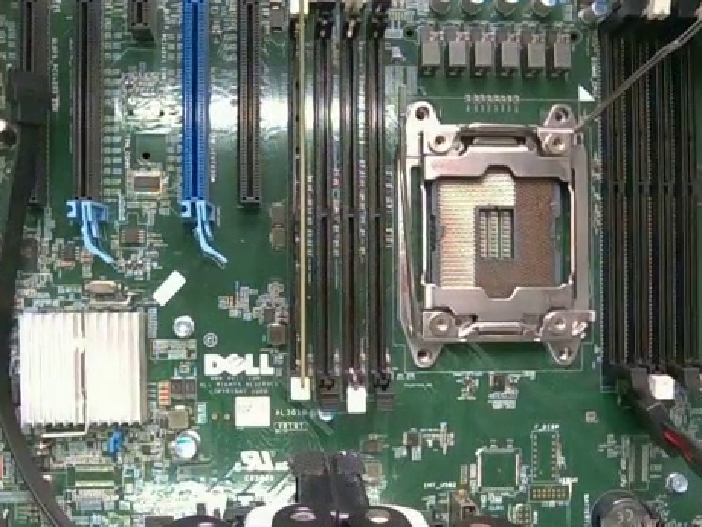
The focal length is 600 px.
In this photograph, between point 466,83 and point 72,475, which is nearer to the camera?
point 72,475

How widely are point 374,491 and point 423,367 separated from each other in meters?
0.052

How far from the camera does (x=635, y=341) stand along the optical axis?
0.244m

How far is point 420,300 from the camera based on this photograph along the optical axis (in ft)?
0.775

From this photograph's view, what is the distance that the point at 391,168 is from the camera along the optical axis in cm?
24.0

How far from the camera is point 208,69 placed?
0.759ft

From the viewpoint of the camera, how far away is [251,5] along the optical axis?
0.229 metres

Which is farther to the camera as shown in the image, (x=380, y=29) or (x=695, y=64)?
(x=695, y=64)

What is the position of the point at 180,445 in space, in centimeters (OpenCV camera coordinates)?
(-6.5, 7.0, 22.3)

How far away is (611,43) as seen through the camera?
251mm

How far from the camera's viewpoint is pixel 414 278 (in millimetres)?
237

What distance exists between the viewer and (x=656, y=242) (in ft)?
0.827

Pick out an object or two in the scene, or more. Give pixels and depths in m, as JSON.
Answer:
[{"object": "empty processor socket", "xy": [495, 226], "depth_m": 0.243}]

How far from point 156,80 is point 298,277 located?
0.309 feet

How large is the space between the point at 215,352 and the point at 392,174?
0.320 ft

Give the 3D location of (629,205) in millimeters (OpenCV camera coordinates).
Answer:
(112, -23, 253)

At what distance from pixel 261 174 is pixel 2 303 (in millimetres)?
109
